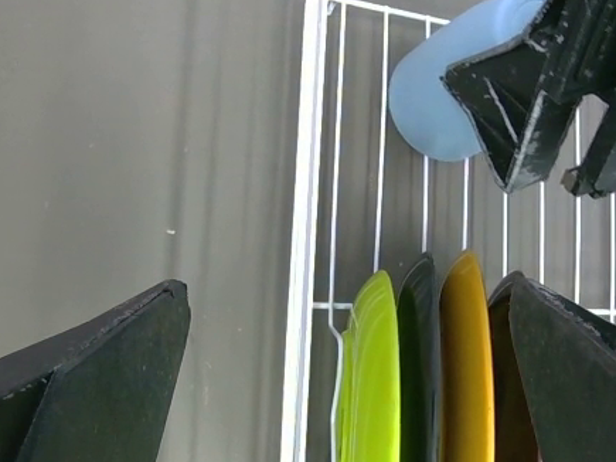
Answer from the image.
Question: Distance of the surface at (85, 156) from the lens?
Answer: 320 mm, roughly.

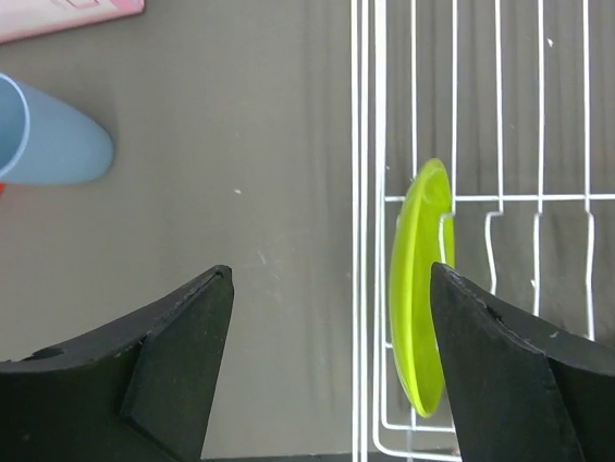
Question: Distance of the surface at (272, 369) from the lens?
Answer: 364 mm, roughly.

